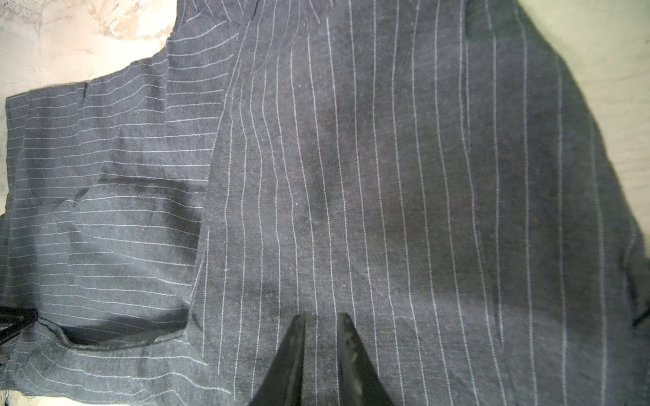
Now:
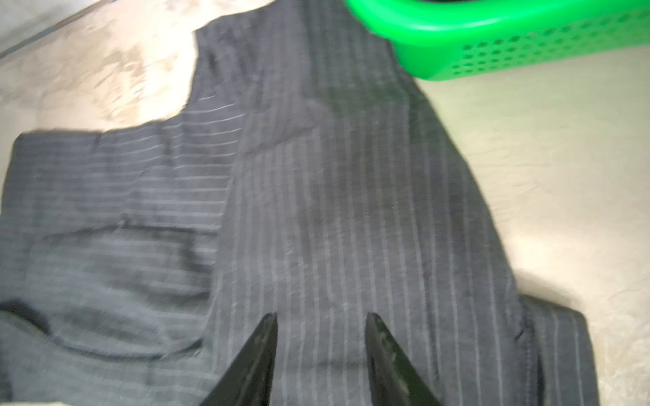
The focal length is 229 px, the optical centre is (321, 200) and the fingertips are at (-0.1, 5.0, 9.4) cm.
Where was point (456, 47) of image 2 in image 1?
out of view
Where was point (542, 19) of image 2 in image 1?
out of view
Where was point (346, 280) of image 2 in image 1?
[368, 238]
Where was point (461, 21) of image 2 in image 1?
out of view
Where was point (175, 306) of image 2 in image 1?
[159, 271]
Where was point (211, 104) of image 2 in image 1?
[200, 26]
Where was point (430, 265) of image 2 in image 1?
[491, 218]
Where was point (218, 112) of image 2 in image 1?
[208, 35]
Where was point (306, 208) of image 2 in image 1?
[315, 144]
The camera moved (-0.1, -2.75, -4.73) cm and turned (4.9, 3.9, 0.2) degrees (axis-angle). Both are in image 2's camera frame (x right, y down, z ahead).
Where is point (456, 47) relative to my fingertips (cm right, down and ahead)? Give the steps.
In image 1: out of view, so can't triangulate
Depth by eye ≈ 12.7 cm
Right of the camera ≈ 7.5 cm
Down from the camera ≈ -8.0 cm
Offset = (right, down, depth) - fingertips = (7.5, -8.0, 12.7) - (-0.1, 5.0, 9.4) = (7.6, -13.0, 3.3) cm
Between the fingers? no
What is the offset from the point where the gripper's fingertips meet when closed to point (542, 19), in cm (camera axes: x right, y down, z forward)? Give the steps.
In image 1: out of view, so can't triangulate
Depth by eye ≈ 8.5 cm
Right of the camera ≈ 8.2 cm
Down from the camera ≈ -6.3 cm
Offset = (right, down, depth) - fingertips = (8.2, -6.3, 8.5) - (-0.1, 5.0, 9.4) = (8.3, -11.3, -0.9) cm
Between the fingers? no
